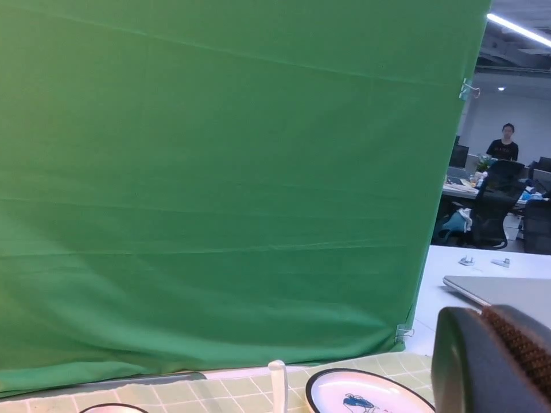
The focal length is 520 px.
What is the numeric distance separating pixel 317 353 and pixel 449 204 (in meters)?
3.06

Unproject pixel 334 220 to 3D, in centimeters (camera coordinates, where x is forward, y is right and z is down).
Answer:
(77.9, 8.9, 2.1)

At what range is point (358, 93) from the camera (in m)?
0.74

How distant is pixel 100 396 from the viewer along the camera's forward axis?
0.61 m

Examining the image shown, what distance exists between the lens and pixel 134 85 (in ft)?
1.91

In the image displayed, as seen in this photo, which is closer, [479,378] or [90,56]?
[479,378]

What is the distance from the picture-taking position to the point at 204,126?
63.4 centimetres

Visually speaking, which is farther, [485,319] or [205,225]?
[205,225]

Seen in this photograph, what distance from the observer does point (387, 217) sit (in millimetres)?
839

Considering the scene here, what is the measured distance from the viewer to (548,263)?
2.15 m

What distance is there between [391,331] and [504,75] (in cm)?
567.4

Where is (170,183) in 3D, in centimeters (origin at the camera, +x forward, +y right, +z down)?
(63.2, -12.7, -2.8)

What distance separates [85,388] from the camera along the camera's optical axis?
615 millimetres

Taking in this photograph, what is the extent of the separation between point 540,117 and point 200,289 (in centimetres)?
639.9

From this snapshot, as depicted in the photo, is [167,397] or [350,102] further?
[350,102]

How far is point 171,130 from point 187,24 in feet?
0.40

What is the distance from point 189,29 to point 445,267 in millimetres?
1303

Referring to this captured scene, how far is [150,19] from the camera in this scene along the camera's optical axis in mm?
570

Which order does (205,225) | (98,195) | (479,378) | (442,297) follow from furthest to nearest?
(442,297) > (205,225) > (98,195) > (479,378)

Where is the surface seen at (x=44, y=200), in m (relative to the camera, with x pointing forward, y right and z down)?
(0.570, -0.252, -0.007)

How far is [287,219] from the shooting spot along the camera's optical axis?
73.2 centimetres

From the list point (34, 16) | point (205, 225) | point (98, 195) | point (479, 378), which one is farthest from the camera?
point (205, 225)

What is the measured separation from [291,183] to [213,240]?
135 millimetres
